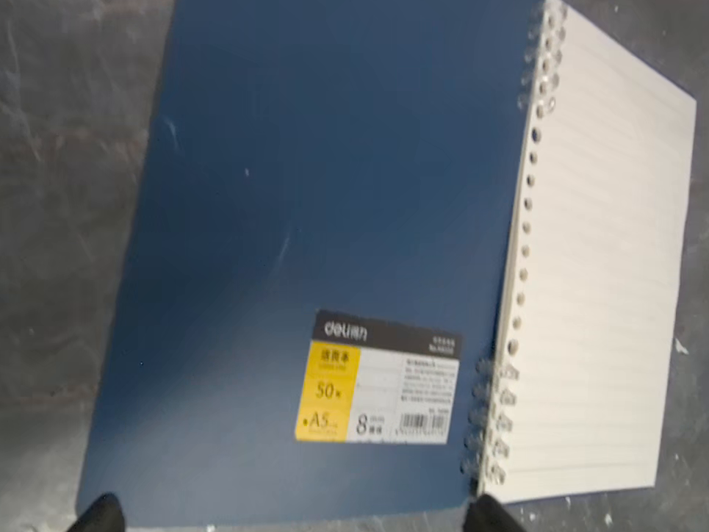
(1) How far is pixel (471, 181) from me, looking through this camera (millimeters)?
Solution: 205 millimeters.
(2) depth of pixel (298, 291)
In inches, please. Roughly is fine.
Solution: 6 inches.
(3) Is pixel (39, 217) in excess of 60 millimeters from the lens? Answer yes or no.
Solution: Yes.
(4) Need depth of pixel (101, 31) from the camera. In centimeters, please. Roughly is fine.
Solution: 12 centimeters.
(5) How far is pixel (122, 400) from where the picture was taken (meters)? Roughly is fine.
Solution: 0.13 meters.
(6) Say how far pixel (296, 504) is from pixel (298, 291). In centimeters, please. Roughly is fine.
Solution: 7 centimeters.
